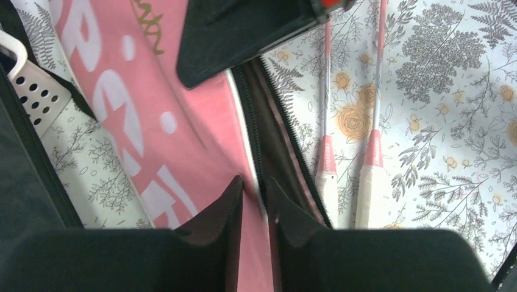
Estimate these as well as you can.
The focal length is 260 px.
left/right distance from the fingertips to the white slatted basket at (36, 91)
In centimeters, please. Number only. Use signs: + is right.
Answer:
-21.8
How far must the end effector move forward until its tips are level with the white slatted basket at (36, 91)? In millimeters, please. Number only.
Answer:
126
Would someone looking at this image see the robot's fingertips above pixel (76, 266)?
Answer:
yes
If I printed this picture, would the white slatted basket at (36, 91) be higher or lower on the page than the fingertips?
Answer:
higher
